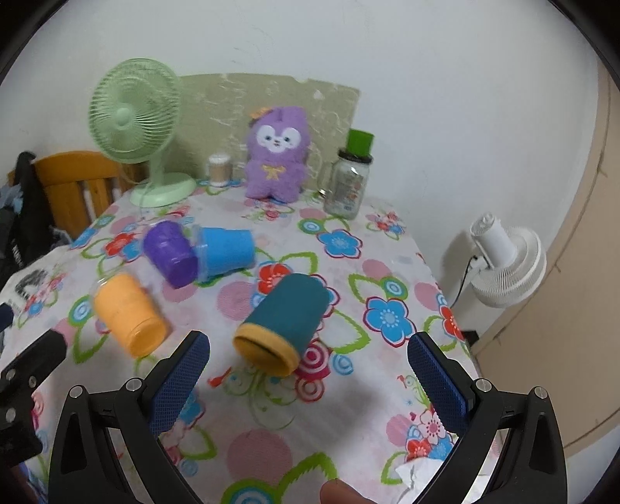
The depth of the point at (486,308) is 37 inches.
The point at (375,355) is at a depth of 10 inches.
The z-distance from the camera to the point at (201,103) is 17 inches.
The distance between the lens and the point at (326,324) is 11 inches.
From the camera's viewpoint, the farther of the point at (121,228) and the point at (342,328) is the point at (121,228).
